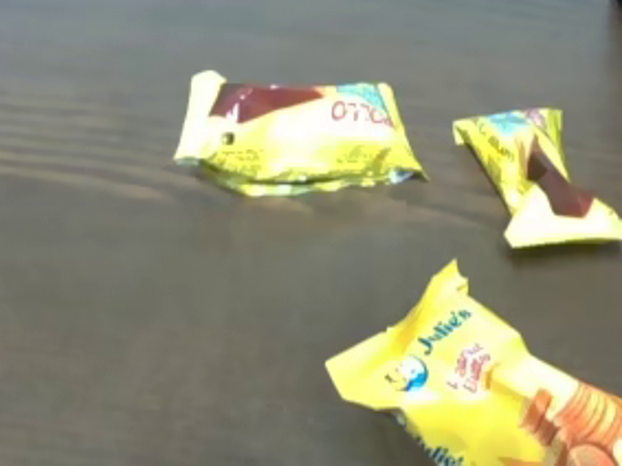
distance from camera to the yellow Apollo cake packet near x=282, y=137 - 299 mm.
width across the yellow Apollo cake packet near x=282, y=137 - 46 mm.
the yellow Apollo cake packet near x=282, y=137 end-to-end length - 95 mm.
